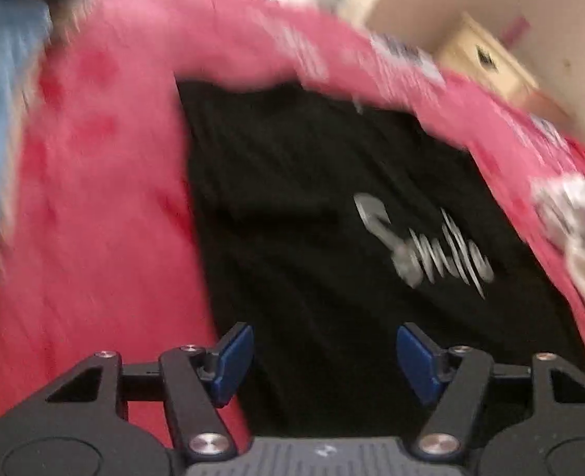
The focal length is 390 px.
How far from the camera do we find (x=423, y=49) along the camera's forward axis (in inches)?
64.23

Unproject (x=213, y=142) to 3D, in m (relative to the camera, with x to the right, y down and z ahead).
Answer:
(-0.070, -0.084, 0.332)

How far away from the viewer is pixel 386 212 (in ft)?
1.239

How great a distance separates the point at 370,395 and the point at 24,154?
312 mm

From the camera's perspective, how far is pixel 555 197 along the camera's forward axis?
1.857ft

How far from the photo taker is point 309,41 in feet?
1.798

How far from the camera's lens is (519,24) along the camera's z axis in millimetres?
1207

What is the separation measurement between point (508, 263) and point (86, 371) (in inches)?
17.70

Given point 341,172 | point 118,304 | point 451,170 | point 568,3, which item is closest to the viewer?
point 118,304

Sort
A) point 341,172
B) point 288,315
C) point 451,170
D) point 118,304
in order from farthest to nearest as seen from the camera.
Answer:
1. point 451,170
2. point 341,172
3. point 288,315
4. point 118,304

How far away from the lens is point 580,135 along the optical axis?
1.268m

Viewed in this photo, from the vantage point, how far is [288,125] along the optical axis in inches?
15.49

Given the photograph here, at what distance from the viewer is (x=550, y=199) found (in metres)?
0.564

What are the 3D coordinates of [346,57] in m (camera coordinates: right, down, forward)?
(0.083, -0.293, 0.575)

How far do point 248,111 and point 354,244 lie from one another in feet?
0.567

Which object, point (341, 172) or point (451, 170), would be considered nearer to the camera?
point (341, 172)

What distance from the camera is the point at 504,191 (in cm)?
55.9

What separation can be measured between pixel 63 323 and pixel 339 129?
0.348 meters

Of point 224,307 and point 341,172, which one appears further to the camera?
point 341,172

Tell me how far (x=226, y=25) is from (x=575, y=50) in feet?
5.443

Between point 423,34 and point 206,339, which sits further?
point 423,34

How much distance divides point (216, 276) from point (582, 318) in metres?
0.519

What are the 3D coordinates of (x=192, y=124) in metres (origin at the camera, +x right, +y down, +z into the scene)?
(-0.092, -0.102, 0.332)
